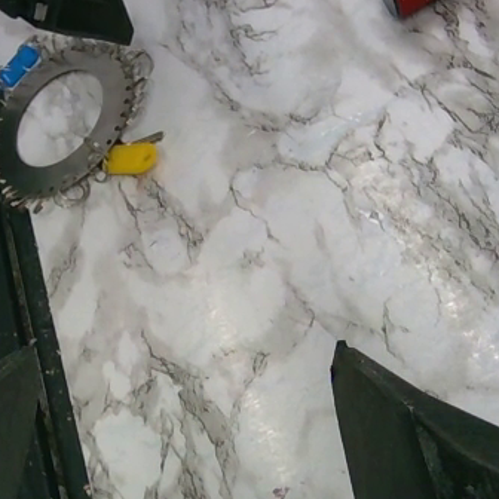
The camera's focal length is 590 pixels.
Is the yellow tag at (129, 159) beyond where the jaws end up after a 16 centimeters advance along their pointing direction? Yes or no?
Yes

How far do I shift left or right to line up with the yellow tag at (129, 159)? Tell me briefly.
My estimate is 4.5 centimeters left.

